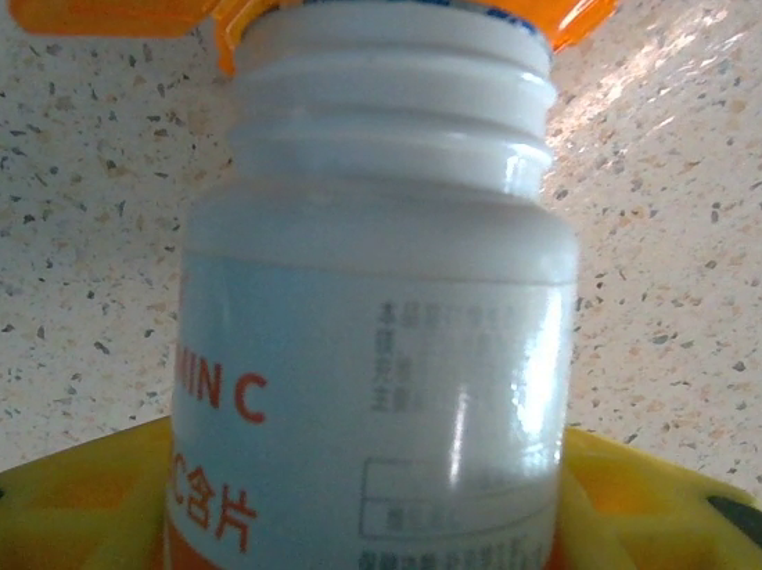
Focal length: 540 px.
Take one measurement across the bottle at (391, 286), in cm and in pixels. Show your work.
Real span: about 4.1 cm
Edges: (183, 272), (573, 300)
Span in the image = sqrt((573 - 183)^2 + (300 - 272)^2) = 391 px
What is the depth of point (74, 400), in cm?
13.8
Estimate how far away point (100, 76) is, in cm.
10.2
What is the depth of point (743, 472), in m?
0.154
